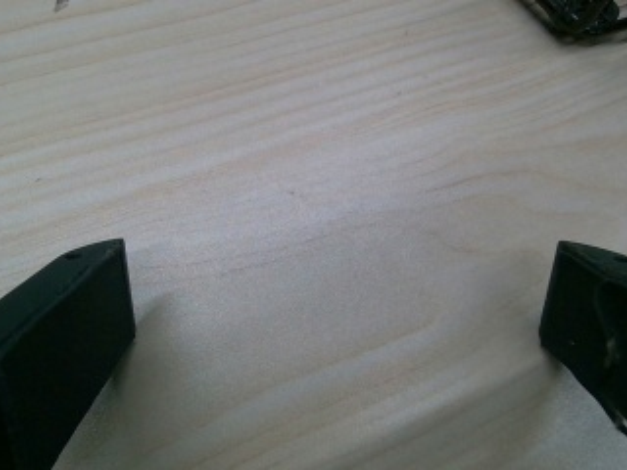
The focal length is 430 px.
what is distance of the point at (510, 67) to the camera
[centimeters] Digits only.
13.6
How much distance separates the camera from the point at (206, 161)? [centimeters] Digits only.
11.9
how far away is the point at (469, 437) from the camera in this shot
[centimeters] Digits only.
8.9
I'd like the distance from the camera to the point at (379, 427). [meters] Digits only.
0.090
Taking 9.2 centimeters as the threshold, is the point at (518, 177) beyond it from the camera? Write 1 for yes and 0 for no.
1
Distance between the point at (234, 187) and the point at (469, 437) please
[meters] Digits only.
0.082
